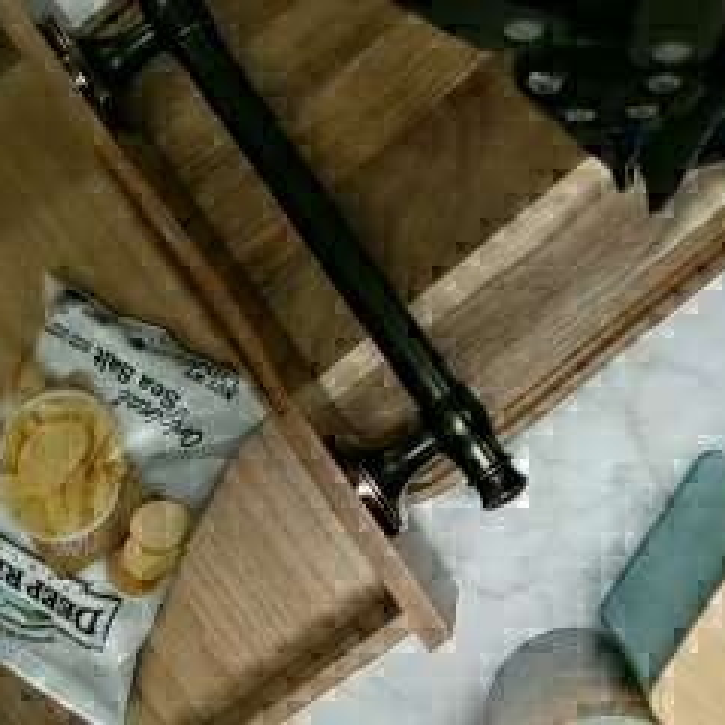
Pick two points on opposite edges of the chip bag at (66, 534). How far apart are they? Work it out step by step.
Actual span: about 17.4 cm
Endpoints: (5, 663), (163, 333)
Apparent span = sqrt((163 - 5)^2 + (663 - 333)^2) = 366 px
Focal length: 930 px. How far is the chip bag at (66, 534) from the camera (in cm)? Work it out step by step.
Depth = focal length * actual span / apparent span = 930 * 17.4 / 366 = 44.2 cm
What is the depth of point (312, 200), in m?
0.430
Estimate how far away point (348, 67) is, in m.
0.498
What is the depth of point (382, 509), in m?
0.402
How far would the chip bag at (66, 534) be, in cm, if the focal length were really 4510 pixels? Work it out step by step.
Depth = focal length * actual span / apparent span = 4510 * 17.4 / 366 = 214.4 cm
